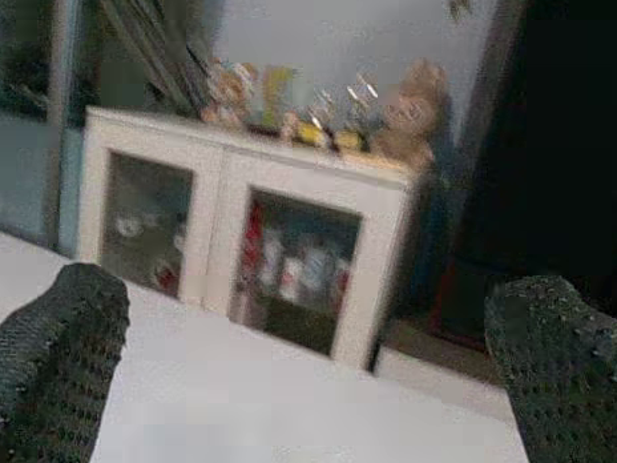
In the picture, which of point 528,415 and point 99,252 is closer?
point 528,415

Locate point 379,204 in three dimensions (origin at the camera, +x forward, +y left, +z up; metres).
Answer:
(0.991, -0.129, 0.049)

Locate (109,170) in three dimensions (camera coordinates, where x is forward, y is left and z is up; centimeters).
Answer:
(120.6, 45.5, 13.9)

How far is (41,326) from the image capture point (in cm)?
7.2

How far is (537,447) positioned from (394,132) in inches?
47.29

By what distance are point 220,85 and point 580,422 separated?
4.450 feet

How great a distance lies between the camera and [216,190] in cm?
110.9

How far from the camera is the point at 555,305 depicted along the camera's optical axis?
86mm

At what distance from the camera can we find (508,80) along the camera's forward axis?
930mm

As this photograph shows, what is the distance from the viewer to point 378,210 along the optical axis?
99.3cm

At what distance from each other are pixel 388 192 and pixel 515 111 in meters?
0.246

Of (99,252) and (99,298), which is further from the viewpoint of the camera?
(99,252)

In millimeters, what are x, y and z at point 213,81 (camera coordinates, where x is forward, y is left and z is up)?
(1360, 242, 380)

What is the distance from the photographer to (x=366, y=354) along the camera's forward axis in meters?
1.044

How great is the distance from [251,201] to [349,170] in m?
0.221

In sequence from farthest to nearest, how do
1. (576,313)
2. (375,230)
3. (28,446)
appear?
(375,230) > (576,313) > (28,446)

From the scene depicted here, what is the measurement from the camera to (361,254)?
1.015m

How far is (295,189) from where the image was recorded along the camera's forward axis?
104.6 centimetres

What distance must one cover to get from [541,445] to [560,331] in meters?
0.020

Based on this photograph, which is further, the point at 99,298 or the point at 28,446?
the point at 99,298

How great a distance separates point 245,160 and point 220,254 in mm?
208

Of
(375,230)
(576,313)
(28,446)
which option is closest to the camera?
(28,446)

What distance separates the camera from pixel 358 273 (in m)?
1.024
